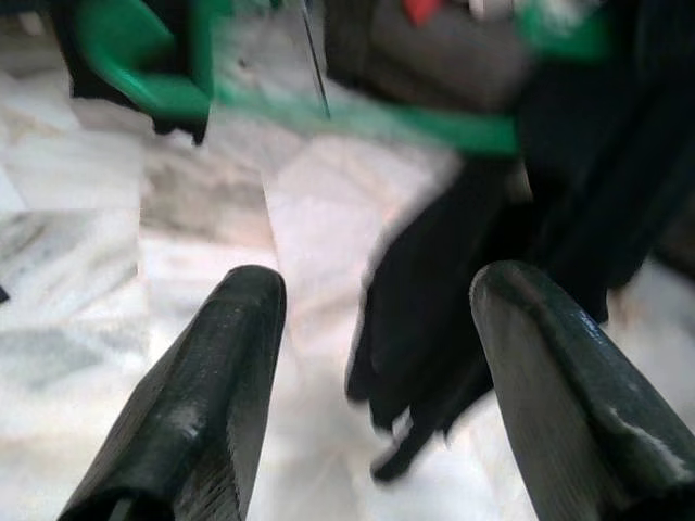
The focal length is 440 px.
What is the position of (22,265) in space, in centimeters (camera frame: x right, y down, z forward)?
(-67.9, 0.8, 90.4)

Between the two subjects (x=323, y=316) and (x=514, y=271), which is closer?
(x=514, y=271)

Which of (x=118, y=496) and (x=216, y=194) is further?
(x=216, y=194)

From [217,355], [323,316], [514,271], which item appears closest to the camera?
[217,355]

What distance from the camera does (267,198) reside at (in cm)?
120.6

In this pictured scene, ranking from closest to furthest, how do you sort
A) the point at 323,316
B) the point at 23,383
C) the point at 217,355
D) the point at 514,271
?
the point at 217,355
the point at 514,271
the point at 23,383
the point at 323,316

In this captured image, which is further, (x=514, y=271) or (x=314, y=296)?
(x=314, y=296)

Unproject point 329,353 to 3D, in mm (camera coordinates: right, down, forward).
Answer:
(-48, 197, 948)

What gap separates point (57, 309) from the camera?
86.5 cm

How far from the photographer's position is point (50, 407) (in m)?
0.76

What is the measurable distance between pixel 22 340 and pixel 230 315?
0.96m

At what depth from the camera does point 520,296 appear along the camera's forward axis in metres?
0.08

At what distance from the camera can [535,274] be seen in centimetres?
9.1

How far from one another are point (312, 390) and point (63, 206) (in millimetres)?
717

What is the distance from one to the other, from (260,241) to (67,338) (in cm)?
45.1

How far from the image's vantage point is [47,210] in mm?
1004

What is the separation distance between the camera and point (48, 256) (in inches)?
36.57

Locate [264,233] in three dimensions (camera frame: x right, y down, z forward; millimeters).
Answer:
(-221, -69, 1117)

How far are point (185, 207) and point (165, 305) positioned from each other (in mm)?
295

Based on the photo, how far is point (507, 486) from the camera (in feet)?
2.89

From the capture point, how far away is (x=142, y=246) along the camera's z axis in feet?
3.28

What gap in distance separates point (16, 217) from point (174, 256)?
35.0cm

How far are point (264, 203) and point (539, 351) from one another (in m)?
1.16
